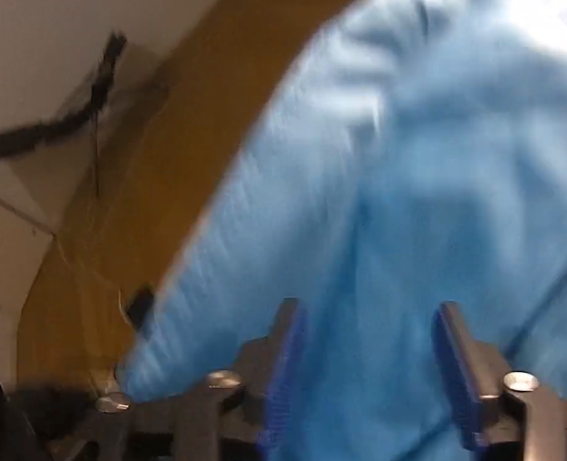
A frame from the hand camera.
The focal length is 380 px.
Along the viewing direction, how far away is the spot at pixel 105,132? Give it in m. Tell me briefly.
Approximately 2.11 m.
Distance of the spot at pixel 82,220 from the lens? Give it in m. Tell me briefly.
The camera is 1.86 m from the spot at pixel 82,220.
Estimate the distance between the camera and the spot at pixel 538,310. Give it in m. Tell me briefly.
0.12 m, roughly.
Judge whether the spot at pixel 183,82 lies more than 1 m away from the camera.
yes
For this image, is the spot at pixel 45,246 less than 1.1 m away from the camera?
no
